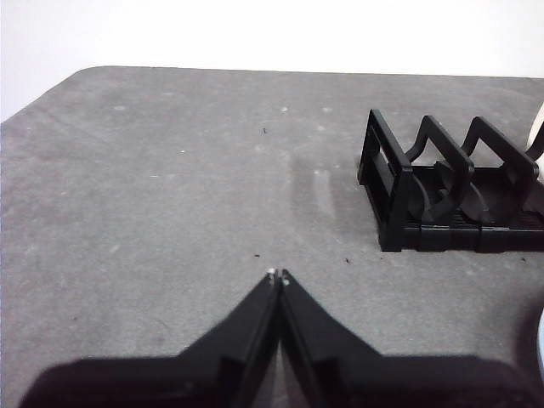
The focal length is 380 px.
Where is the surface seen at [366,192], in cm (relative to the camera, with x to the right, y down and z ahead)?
(8.9, -1.2, 39.0)

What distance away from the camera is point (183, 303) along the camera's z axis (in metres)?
0.263

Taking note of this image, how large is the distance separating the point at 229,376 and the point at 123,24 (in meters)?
0.758

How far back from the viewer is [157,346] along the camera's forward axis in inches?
9.26

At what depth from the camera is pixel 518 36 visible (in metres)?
0.707

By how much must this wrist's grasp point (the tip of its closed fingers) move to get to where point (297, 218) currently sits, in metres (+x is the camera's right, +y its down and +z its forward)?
(0.017, -0.014, 0.216)

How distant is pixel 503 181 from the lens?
1.269 feet

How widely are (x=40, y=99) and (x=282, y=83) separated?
375 mm

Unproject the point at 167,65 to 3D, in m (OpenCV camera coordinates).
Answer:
(-0.209, -0.260, 0.727)

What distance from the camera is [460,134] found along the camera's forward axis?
1.708ft

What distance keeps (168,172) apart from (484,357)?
321mm

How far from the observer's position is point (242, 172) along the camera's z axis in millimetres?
413

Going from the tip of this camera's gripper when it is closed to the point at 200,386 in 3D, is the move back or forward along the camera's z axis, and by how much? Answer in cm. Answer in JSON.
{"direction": "back", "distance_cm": 8.0}

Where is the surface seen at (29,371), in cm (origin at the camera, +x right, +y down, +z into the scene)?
(-14.1, 9.5, 21.8)

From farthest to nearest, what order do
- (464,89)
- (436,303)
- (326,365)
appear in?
1. (464,89)
2. (436,303)
3. (326,365)

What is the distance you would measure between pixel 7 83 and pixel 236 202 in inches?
24.20

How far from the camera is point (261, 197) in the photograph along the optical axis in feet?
1.230

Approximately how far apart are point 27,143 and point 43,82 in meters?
0.346

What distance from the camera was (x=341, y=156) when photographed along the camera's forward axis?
45.4cm

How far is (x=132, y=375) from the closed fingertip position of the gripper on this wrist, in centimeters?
8.1

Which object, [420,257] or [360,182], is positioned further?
[360,182]

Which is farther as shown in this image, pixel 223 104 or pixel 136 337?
pixel 223 104

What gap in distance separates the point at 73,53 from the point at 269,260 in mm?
626

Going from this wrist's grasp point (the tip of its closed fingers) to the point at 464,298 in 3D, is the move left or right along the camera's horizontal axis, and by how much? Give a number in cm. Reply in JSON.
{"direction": "right", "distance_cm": 13.4}

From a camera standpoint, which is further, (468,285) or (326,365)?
(468,285)

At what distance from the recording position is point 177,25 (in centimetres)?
69.1

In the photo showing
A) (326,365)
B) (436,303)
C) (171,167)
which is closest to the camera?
(326,365)
